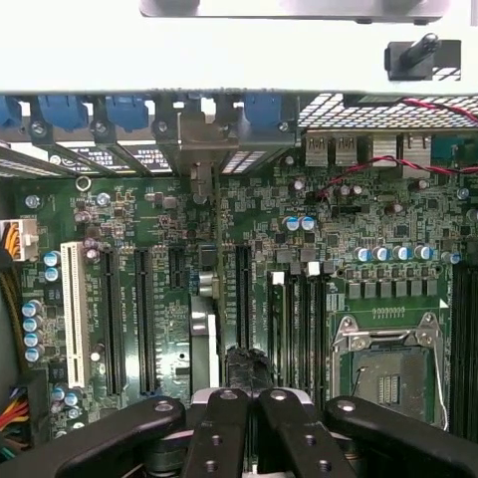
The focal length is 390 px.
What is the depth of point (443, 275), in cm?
25.6
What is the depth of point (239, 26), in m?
0.09
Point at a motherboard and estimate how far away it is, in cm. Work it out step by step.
Position in the image: (151, 279)
Endpoints: (23, 293), (452, 284)
Span in the image = sqrt((452 - 23)^2 + (293 - 284)^2) = 429 px
Real span ≈ 27.3 cm
Depth = focal length * real span / span in the image = 390 * 27.3 / 429 = 24.8 cm
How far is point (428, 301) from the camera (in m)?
0.26
